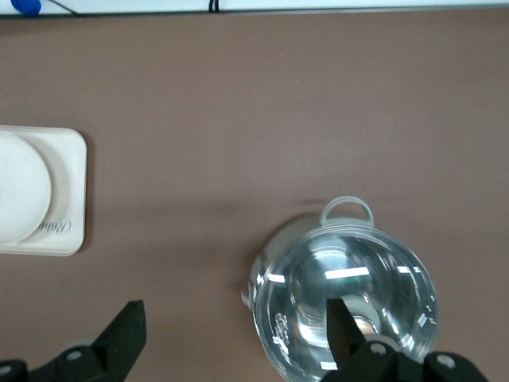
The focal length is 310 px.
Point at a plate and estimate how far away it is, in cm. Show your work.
Pixel: (25, 182)
Endpoints: (25, 142), (25, 238)
Apparent size = 238 - 142 = 96 px
Real size: about 16.8 cm
Depth = focal length * real size / apparent size = 310 * 16.8 / 96 = 54.2 cm
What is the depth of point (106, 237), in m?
0.541
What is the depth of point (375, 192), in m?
0.525
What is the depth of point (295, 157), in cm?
52.6
